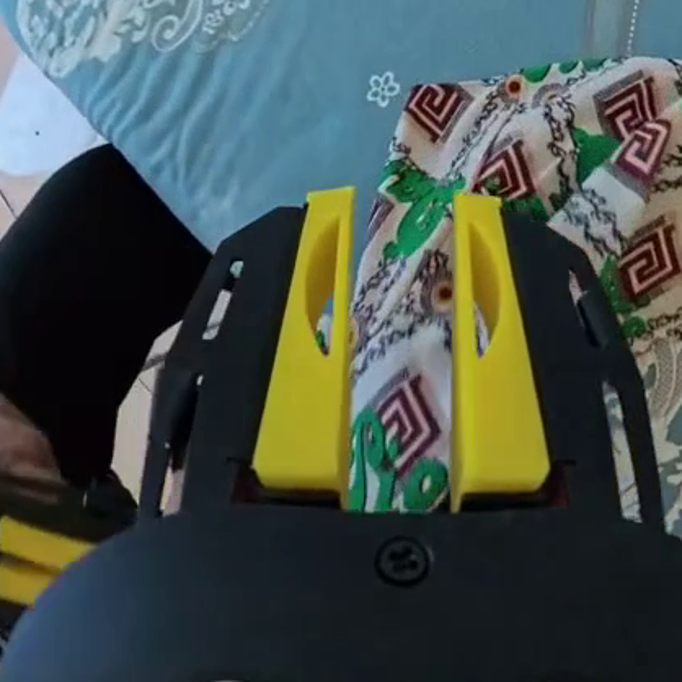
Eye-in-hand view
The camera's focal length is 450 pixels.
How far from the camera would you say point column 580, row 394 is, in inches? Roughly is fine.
around 3 in
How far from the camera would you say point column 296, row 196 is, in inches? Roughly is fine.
around 11 in
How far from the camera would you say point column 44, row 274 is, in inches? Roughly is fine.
around 12 in
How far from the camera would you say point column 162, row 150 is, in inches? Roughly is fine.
around 12 in
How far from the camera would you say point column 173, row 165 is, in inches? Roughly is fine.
around 12 in
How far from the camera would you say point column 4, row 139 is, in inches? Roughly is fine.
around 43 in
